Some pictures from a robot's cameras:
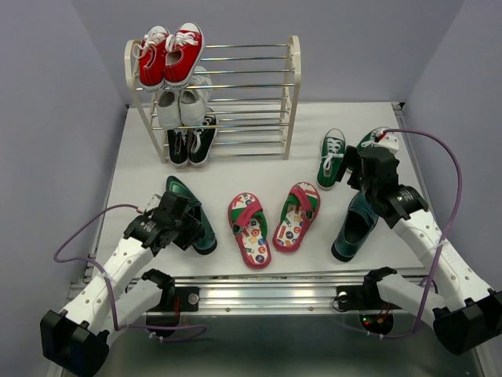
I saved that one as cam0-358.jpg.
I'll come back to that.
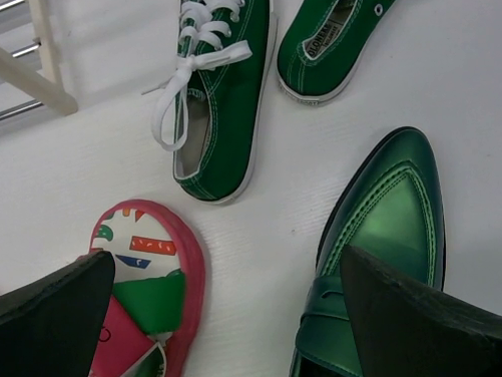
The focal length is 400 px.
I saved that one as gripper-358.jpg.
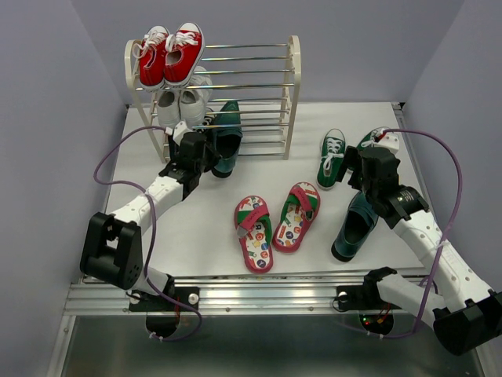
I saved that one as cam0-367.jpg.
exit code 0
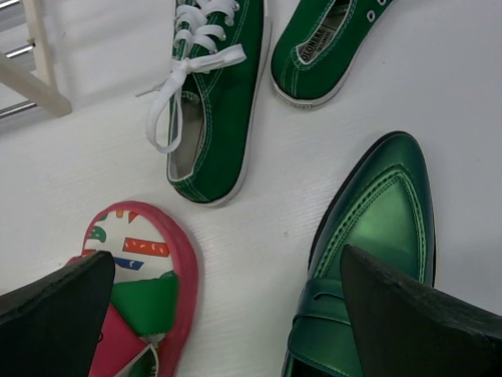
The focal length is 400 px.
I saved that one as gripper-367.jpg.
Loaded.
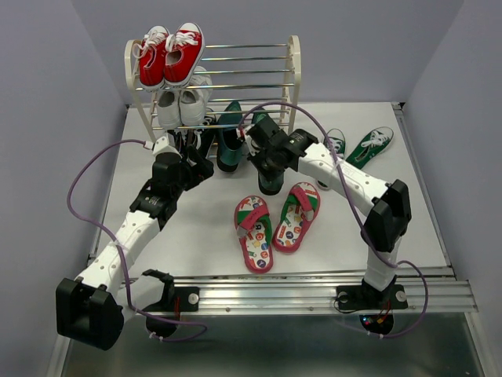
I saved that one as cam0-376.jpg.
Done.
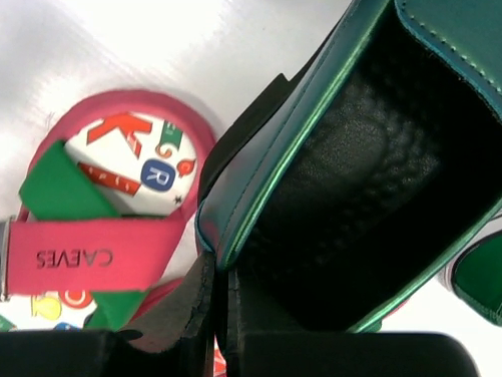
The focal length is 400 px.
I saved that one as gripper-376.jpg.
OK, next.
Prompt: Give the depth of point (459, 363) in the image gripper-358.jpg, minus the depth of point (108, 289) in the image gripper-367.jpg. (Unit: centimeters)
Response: -7.0

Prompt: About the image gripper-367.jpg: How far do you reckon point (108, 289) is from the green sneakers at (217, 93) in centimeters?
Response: 22.1

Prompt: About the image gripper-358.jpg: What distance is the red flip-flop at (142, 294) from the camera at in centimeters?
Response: 29.8

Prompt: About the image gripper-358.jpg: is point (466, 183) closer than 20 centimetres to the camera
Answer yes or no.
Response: no

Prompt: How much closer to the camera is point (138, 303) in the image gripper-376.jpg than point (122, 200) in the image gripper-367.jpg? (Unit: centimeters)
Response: 13.0

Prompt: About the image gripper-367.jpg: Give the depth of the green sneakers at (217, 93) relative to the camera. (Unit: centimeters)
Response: 32.7

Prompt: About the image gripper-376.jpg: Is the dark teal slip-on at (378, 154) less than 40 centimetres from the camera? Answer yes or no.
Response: yes

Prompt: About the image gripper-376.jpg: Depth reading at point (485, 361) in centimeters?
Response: 37.6

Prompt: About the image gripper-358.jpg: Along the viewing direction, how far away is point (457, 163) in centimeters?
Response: 34.0

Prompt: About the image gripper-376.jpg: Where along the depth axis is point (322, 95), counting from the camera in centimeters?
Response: 10.7

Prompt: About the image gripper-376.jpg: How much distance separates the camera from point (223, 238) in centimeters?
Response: 12.1

